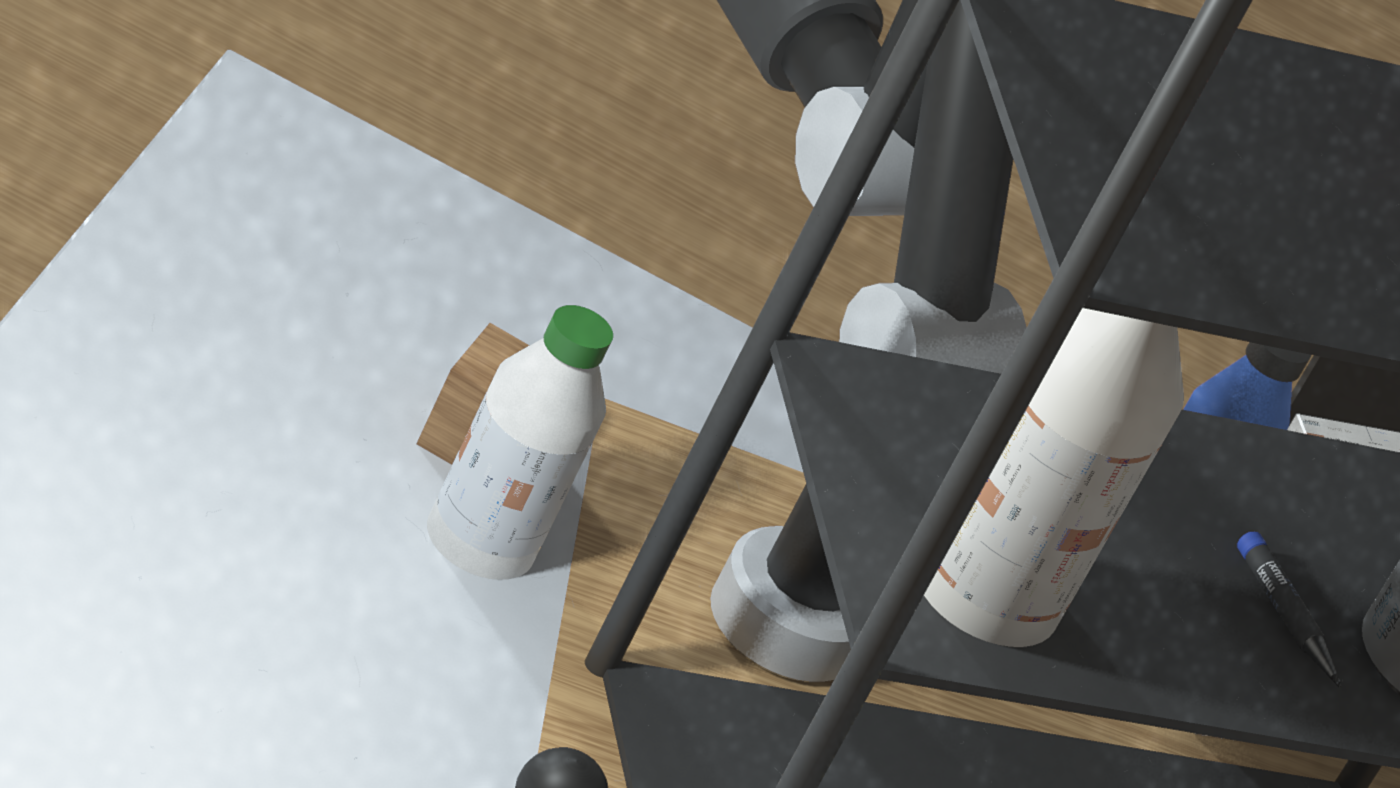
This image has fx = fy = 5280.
The bottle seen at x=524, y=449 is at a depth of 2.46 m.
The image puts the point at x=1346, y=545 at a depth of 2.41 m.
The camera is separated from the point at x=497, y=568 by 2.50 m.
Measured point to point, the point at x=1346, y=545 and the bottle seen at x=524, y=449 are 0.38 m apart.
The distance between the lens and the point at x=1370, y=749 is 2.30 m.
From the viewpoint of this photo, the point at x=749, y=724 is 2.49 m away.
